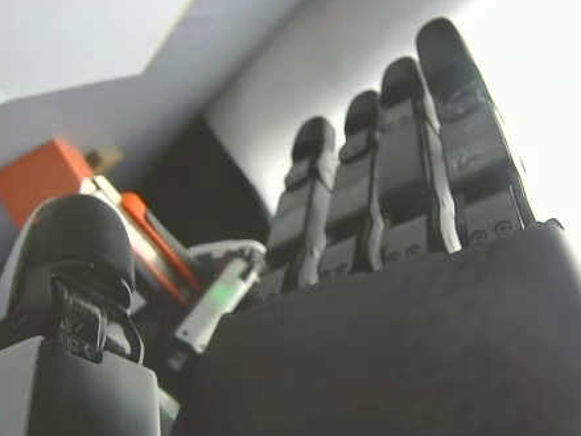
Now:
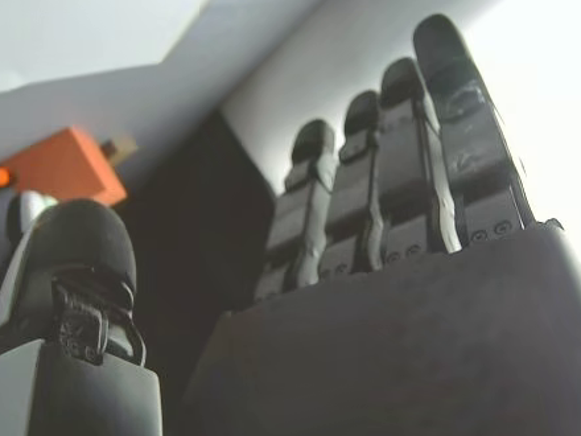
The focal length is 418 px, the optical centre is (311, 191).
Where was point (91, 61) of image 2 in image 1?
[72, 76]
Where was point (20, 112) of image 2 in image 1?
[4, 128]
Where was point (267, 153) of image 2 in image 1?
[252, 158]
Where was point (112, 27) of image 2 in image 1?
[91, 42]
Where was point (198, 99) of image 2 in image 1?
[181, 107]
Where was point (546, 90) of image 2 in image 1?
[517, 88]
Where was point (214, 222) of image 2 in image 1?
[202, 227]
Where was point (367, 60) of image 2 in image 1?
[346, 64]
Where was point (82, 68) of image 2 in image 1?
[63, 82]
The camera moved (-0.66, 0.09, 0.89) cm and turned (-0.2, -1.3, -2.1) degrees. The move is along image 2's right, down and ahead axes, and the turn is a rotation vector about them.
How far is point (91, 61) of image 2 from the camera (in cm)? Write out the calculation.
Match in image 1: (72, 76)
Lens distortion: small
Without the rotation = (72, 76) rotated by (0.2, 1.3, 2.1) degrees = (89, 67)
Disparity in y = 67 - 61 = 6 px, too small to triangulate
Depth by eye ~ 22.7 cm
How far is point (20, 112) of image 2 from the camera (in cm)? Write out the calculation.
Match in image 1: (4, 128)
Lens distortion: too large to triangulate
Depth by eye ~ 22.8 cm
